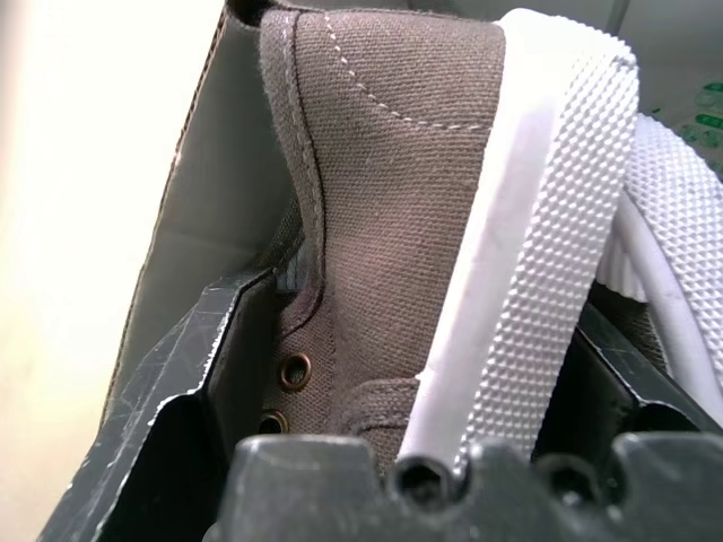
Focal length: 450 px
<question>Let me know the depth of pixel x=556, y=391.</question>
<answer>The z-distance from the camera to pixel x=556, y=391 is 2.8 inches.</answer>
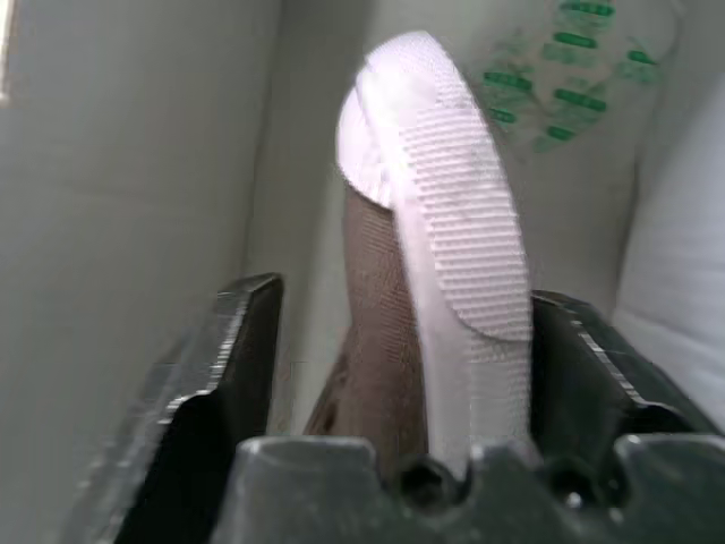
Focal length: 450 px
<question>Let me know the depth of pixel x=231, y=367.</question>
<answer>The z-distance from the camera to pixel x=231, y=367 is 2.5 inches.</answer>
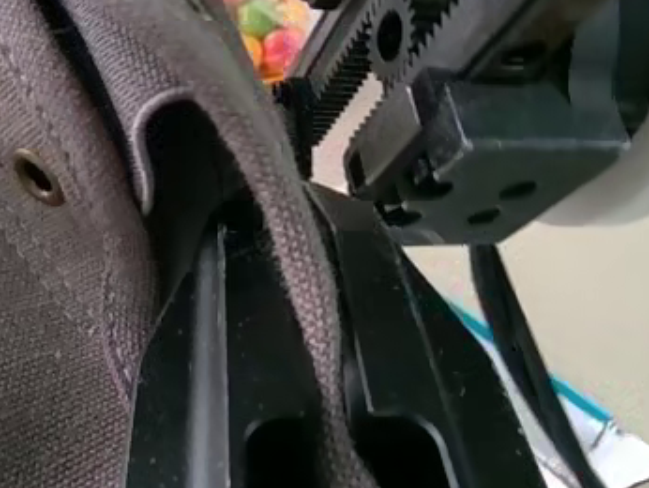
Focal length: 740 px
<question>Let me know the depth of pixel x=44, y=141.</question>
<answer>The z-distance from the camera to pixel x=44, y=141 is 3.2 inches.</answer>
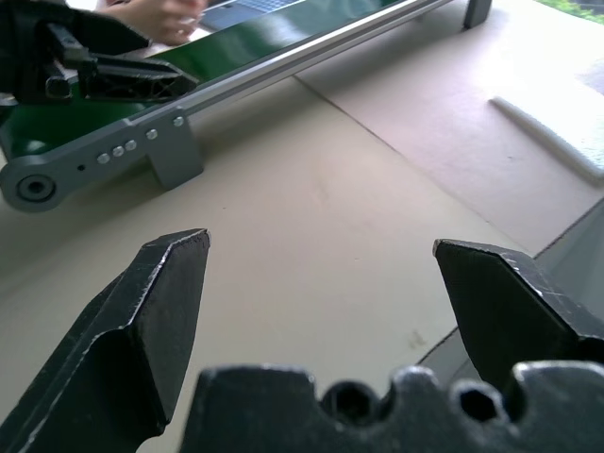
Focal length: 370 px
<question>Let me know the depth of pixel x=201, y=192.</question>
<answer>The z-distance from the camera to pixel x=201, y=192 is 12.7 inches.</answer>
